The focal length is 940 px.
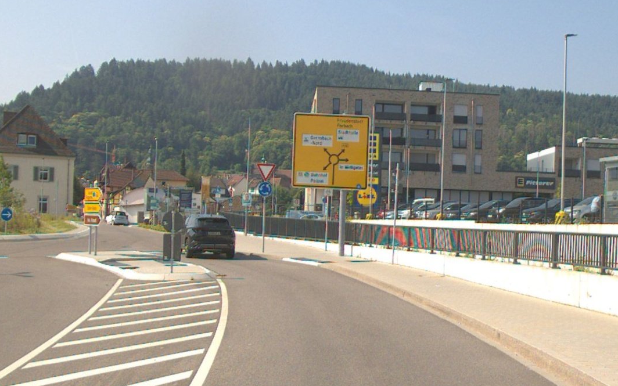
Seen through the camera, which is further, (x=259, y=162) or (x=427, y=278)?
(x=259, y=162)

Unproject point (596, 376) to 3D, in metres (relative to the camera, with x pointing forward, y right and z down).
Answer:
(9.17, 2.88, 1.75)

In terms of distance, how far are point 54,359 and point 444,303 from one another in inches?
350

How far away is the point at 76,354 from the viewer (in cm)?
1145

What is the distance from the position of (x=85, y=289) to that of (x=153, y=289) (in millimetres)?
1659

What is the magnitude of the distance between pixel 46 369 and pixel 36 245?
32.8 meters

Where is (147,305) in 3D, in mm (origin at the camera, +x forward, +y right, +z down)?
(18458, -3125, 2088)

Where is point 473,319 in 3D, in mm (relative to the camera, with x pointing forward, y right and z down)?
(15280, 2707, 1992)

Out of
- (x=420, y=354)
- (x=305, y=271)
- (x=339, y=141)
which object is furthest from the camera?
(x=339, y=141)

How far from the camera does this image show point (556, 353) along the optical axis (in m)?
10.9

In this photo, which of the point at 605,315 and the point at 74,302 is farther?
the point at 74,302

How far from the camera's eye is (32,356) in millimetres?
11277

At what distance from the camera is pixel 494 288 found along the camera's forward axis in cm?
2180

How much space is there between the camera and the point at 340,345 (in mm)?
12559

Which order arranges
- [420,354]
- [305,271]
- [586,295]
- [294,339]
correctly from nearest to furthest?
[420,354] → [294,339] → [586,295] → [305,271]

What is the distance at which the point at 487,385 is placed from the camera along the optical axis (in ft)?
30.8

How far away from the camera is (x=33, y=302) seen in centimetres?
1927

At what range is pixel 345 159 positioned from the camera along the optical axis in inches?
1515

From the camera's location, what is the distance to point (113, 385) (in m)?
9.24

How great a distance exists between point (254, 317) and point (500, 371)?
6.89m

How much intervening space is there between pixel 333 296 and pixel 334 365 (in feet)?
33.6

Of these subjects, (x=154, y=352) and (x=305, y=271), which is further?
(x=305, y=271)

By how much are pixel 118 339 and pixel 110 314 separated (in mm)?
3782
